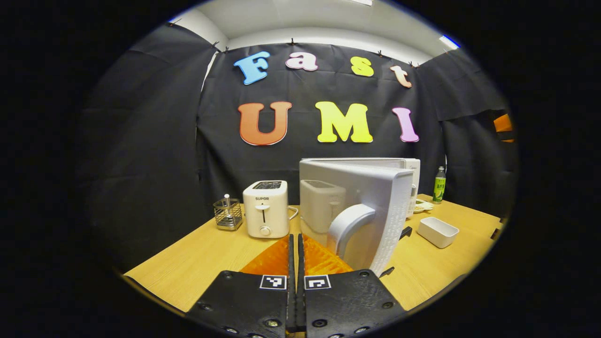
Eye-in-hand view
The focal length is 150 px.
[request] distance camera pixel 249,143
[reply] Estimated at 0.761 m.
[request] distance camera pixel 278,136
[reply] Estimated at 0.781 m.
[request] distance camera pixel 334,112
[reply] Estimated at 0.799 m.
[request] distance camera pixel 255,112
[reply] Estimated at 0.763 m.
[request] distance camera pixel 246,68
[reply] Estimated at 0.738 m.
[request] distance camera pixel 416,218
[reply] Estimated at 0.419 m.
